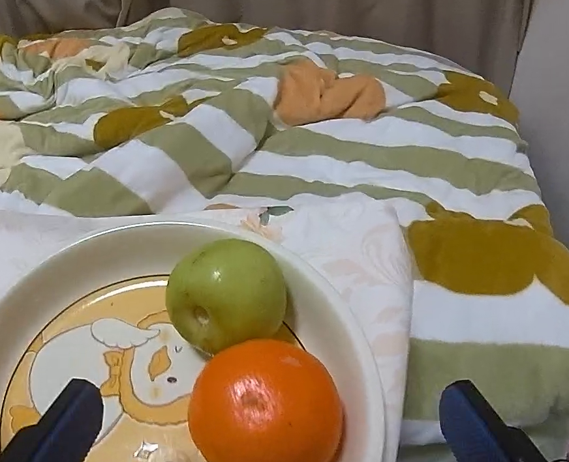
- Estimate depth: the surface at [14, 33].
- 1.134 meters
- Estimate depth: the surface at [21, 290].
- 0.178 meters
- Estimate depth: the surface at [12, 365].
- 0.168 meters
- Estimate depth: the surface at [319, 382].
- 0.134 meters
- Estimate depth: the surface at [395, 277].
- 0.214 meters
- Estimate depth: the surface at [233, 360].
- 0.139 meters
